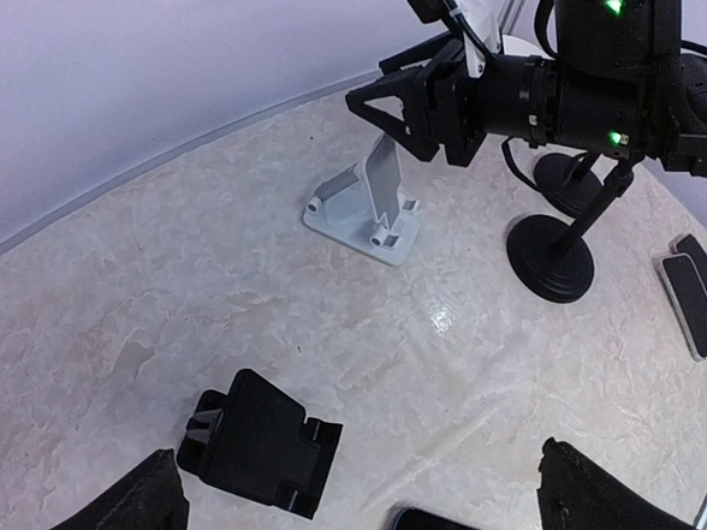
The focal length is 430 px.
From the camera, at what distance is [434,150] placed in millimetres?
280

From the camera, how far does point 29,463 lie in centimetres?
25.7

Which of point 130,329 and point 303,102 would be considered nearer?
point 130,329

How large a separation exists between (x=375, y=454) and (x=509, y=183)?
36.7 cm

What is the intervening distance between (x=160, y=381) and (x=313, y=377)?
0.129 meters

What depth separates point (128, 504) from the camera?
6.7 cm

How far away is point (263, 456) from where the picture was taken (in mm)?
226

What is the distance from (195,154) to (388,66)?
0.253 metres

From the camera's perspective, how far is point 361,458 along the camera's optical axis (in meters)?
0.315

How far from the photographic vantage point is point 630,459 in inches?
13.19

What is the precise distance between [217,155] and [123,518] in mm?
447

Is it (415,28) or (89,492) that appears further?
(415,28)

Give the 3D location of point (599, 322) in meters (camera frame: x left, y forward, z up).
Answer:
(-0.274, 0.417, -0.064)

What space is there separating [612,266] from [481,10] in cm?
38.5

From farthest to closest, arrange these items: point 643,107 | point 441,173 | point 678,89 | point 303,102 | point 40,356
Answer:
point 303,102
point 441,173
point 40,356
point 643,107
point 678,89

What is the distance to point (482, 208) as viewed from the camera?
0.478 metres

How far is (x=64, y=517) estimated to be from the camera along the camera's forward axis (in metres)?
0.242

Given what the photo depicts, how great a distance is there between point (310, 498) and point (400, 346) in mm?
153

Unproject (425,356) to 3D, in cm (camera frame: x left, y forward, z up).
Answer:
(-6.4, 37.0, -8.2)

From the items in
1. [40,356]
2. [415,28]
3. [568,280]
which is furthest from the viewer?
[415,28]

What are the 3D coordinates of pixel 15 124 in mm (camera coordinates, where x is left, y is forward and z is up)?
(328, 304, 136)

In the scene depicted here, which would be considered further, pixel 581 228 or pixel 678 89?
pixel 581 228

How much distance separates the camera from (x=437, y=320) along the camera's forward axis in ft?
1.282
